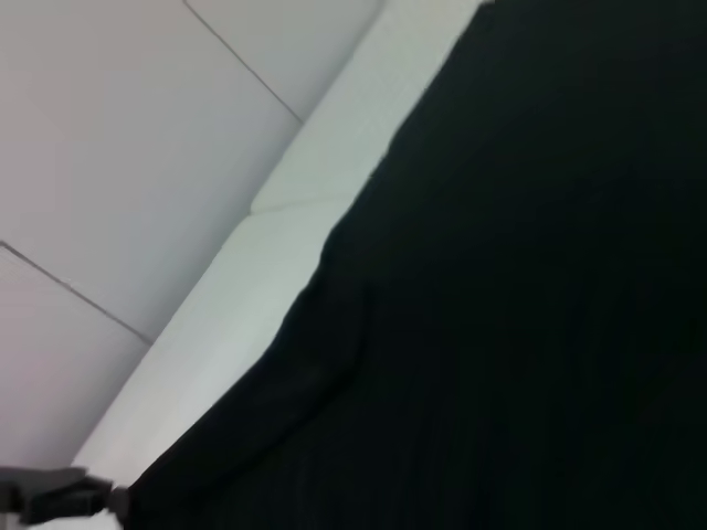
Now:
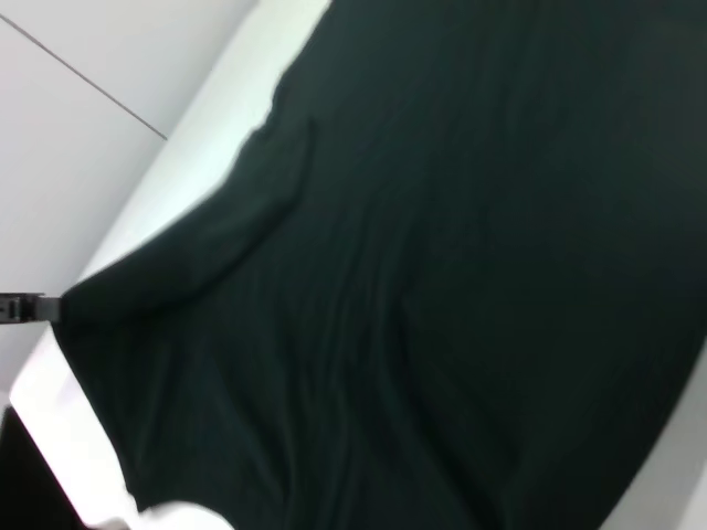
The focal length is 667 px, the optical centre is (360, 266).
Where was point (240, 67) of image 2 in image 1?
[229, 281]
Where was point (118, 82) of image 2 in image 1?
[102, 282]
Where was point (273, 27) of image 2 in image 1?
[266, 243]
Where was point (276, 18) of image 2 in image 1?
[269, 233]
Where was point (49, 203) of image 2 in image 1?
[16, 413]
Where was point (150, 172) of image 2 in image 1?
[128, 383]
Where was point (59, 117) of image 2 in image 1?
[35, 322]
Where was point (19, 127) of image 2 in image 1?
out of view
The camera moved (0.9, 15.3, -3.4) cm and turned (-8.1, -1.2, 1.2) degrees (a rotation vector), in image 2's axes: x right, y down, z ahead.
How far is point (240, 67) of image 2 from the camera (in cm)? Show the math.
Match in image 1: (229, 281)
Lens distortion: small
Without the rotation = (229, 281) rotated by (8.1, 1.2, -1.2) degrees = (242, 189)
Disparity in y = 189 − 67 = 122 px
Pixels from centre = 189 − 266 = -77 px
Depth = (focal length × move down − pixels from centre × move ahead) / disparity = (667 × 15.3 − (-77) × (-3.4)) / 122 = (10205.1 − 261.8) / 122 = 9943.3 / 122 = 81.5 cm
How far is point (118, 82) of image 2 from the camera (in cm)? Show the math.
Match in image 1: (102, 282)
Lens distortion: small
Without the rotation = (102, 282) rotated by (8.1, 1.2, -1.2) degrees = (116, 193)
Disparity in y = 193 − 82 = 111 px
Pixels from centre = 193 − 266 = -73 px
Depth = (focal length × move down − pixels from centre × move ahead) / disparity = (667 × 15.3 − (-73) × (-3.4)) / 111 = (10205.1 − 248.2) / 111 = 9956.9 / 111 = 89.7 cm
